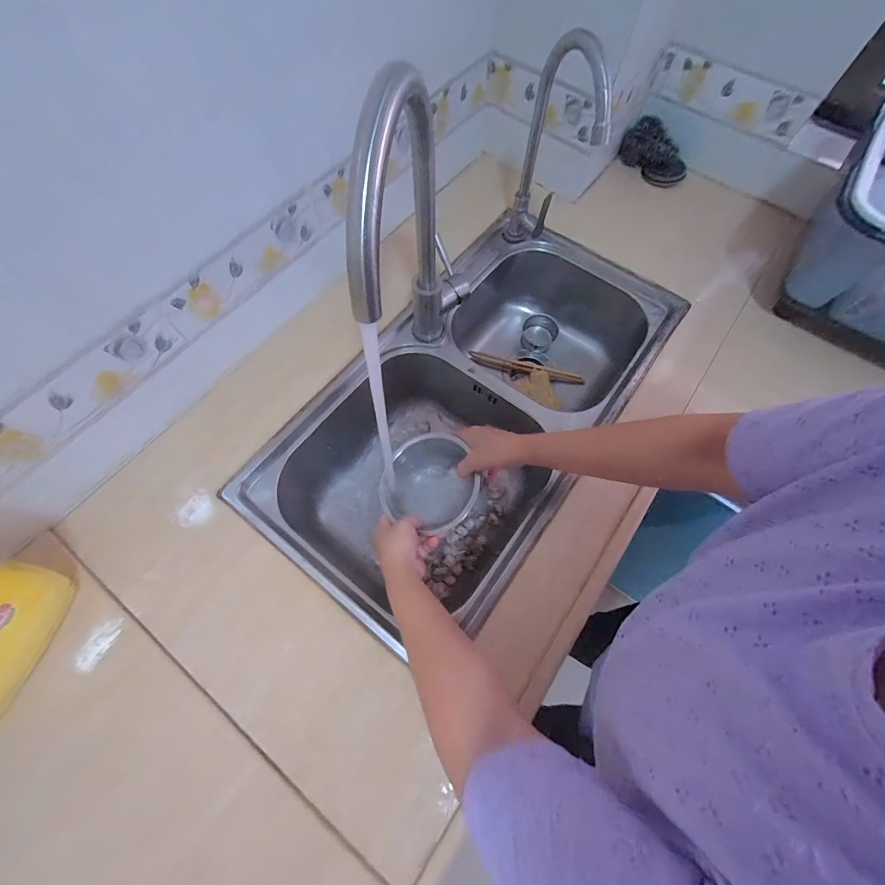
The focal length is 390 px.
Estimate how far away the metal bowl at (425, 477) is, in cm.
56.4
